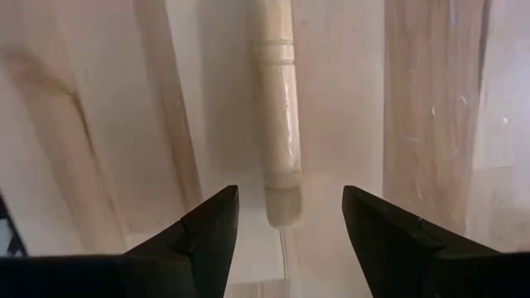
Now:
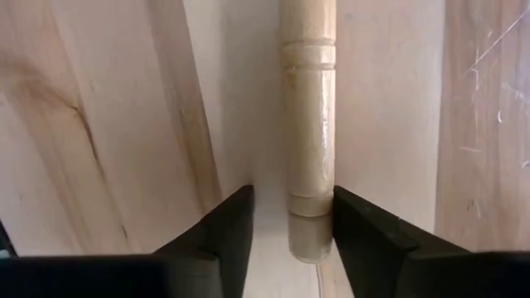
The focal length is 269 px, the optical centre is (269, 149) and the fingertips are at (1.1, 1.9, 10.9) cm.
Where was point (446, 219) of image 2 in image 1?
[393, 198]
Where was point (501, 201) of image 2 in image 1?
[438, 184]
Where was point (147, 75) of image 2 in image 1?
[135, 70]
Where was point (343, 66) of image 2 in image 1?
[301, 64]
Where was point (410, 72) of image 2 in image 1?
[357, 70]
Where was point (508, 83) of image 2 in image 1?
[439, 81]
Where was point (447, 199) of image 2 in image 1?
[393, 181]
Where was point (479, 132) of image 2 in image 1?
[416, 124]
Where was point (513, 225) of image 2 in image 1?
[450, 204]
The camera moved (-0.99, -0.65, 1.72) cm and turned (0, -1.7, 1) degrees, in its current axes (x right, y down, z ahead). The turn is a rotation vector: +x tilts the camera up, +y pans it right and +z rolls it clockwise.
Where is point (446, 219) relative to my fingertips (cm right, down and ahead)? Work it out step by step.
In image 1: (393, 198)
Lens distortion: small
Without the rotation = (393, 198) rotated by (0, 1.7, -1) degrees = (404, 196)
Parallax in x = 404 - 446 = -42 px
Pixels from centre = 404 - 269 = 135 px
Depth = (focal length * move right - pixels from centre * move ahead) / parallax = (269 * (-0.99) - 135 * 1.72) / (-42) = (-266.31 - 232.2) / (-42) = -498.51 / (-42) = 11.9 cm
Right of the camera = (x - centre x) * depth / focal length = (446 - 269) * 11.9 / 269 = 7.8 cm
Down from the camera = (y - centre y) * depth / focal length = (219 - 149) * 11.9 / 269 = 3.1 cm
Offset = (right, down, depth) - fingertips = (7.8, 3.1, 11.9) - (1.1, 1.9, 10.9) = (6.7, 1.2, 1.0) cm
Between the fingers? no
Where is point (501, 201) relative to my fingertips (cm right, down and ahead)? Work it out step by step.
In image 1: (438, 184)
Lens distortion: small
Without the rotation = (438, 184) rotated by (0, 1.7, -1) degrees = (450, 182)
Parallax in x = 450 - 501 = -51 px
Pixels from centre = 450 - 269 = 181 px
Depth = (focal length * move right - pixels from centre * move ahead) / parallax = (269 * (-0.99) - 181 * 1.72) / (-51) = (-266.31 - 311.32) / (-51) = -577.63 / (-51) = 11.3 cm
Right of the camera ≈ 9.9 cm
Down from the camera ≈ 2.2 cm
Offset = (right, down, depth) - fingertips = (9.9, 2.2, 11.3) - (1.1, 1.9, 10.9) = (8.8, 0.3, 0.4) cm
Between the fingers? no
